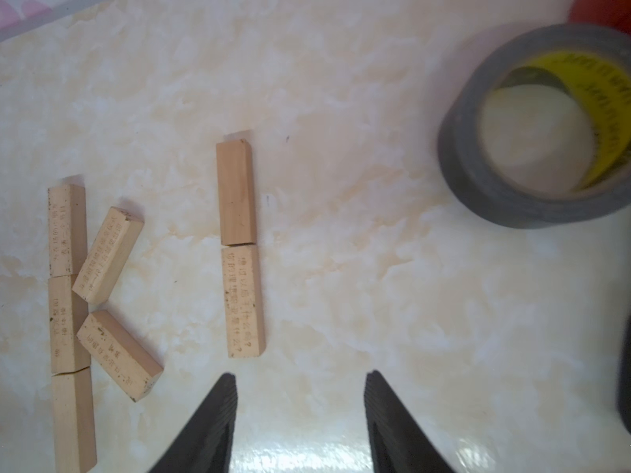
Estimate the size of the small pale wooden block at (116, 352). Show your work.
Real size ~ 7.7 cm
Endpoints: (86, 320), (151, 388)
Size in pixels = sqrt((151 - 86)**2 + (388 - 320)**2) = 94 px
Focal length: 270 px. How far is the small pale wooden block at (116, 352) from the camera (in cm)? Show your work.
Depth = focal length * real size / size in pixels = 270 * 7.7 / 94 = 22.1 cm
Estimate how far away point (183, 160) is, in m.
0.230
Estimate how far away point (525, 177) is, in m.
0.175
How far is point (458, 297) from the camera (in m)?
0.179
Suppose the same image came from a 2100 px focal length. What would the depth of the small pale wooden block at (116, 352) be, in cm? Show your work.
Depth = focal length * real size / size in pixels = 2100 * 7.7 / 94 = 172.0 cm
